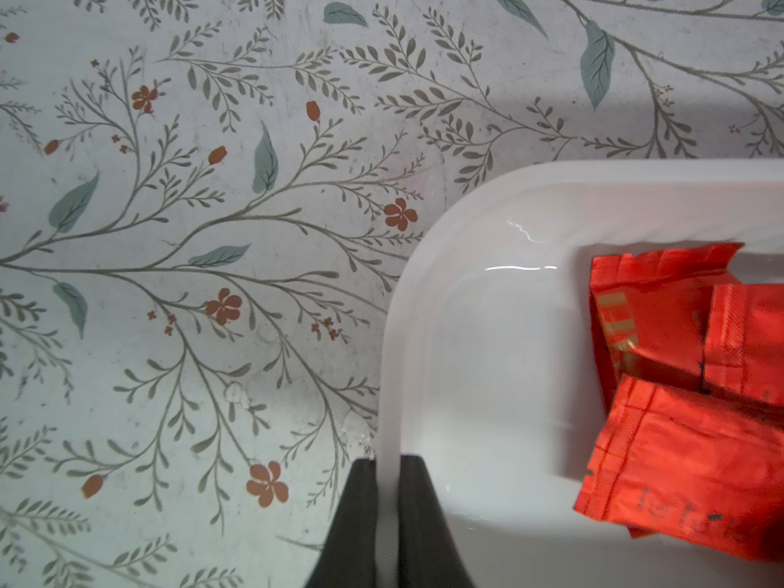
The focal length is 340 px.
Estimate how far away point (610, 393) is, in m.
0.14
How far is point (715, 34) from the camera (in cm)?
15.4
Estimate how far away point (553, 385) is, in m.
0.14
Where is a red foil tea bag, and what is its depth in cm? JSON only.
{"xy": [700, 474], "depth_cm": 11.7}
